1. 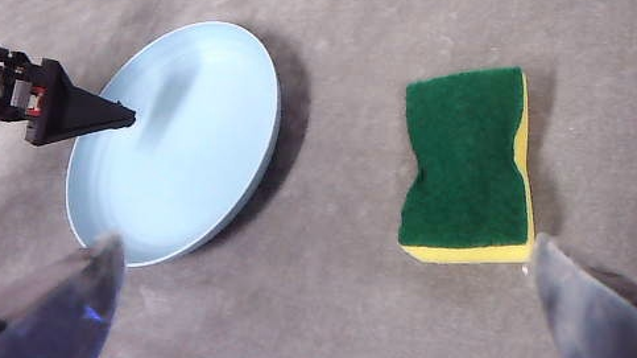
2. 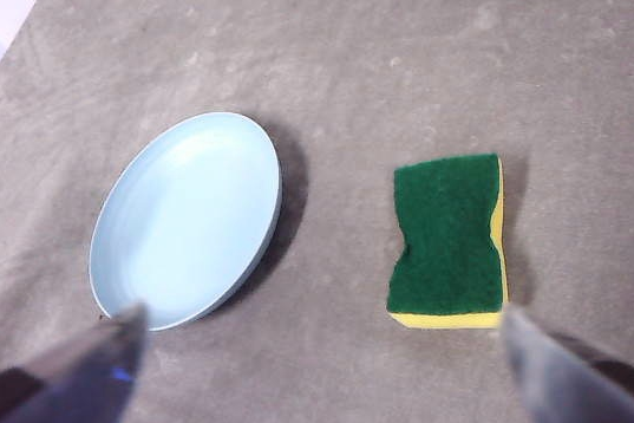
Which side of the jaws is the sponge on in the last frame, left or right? Right.
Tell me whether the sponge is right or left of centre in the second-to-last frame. Right.
